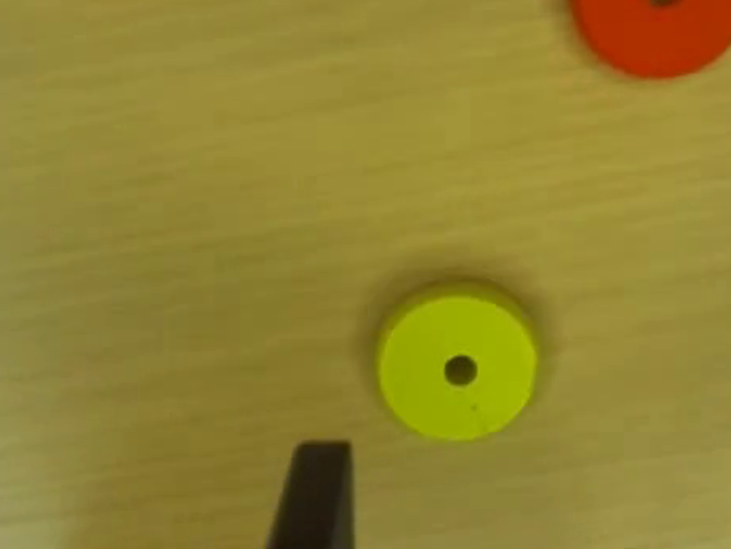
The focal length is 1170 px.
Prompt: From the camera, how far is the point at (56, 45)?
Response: 25.2cm.

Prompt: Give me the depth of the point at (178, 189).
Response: 26.1cm.

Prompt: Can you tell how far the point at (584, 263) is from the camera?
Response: 26.2cm.

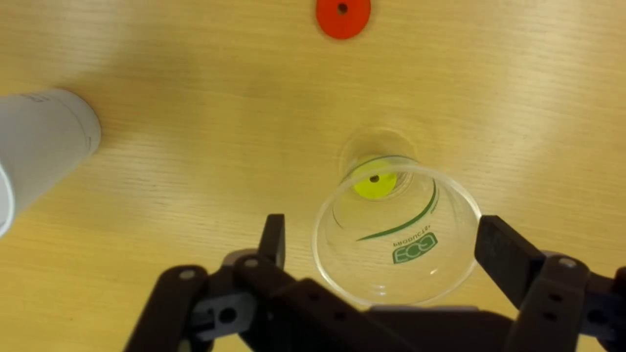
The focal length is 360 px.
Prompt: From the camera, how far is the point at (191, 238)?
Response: 34.6cm.

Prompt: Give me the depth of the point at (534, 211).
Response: 30.8cm.

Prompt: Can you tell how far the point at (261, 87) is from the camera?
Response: 27.7cm.

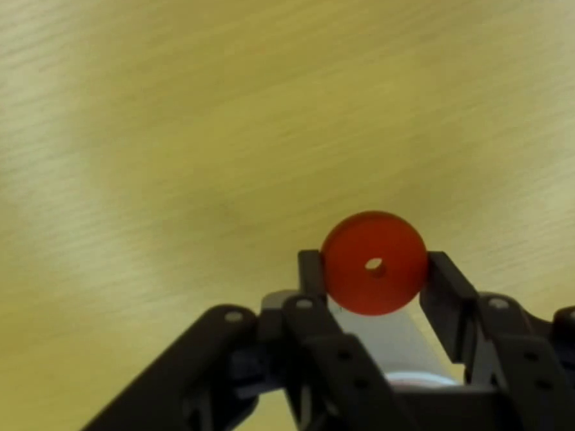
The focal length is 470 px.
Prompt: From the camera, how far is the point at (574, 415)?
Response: 7.9cm.

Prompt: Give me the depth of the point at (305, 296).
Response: 12.8cm.

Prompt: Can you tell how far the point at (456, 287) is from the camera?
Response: 13.7cm.

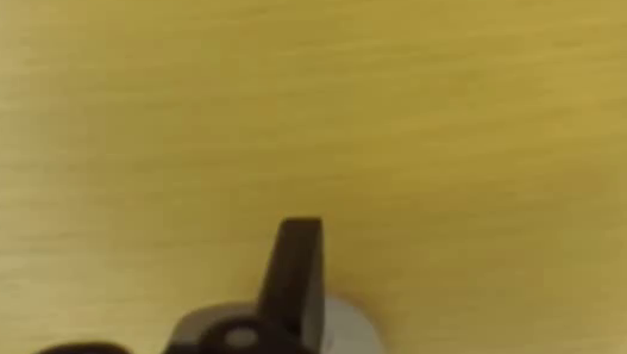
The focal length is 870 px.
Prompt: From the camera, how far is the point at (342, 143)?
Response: 29.3cm.

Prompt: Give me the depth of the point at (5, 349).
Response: 33.5cm.

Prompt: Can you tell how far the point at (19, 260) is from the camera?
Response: 32.1cm.

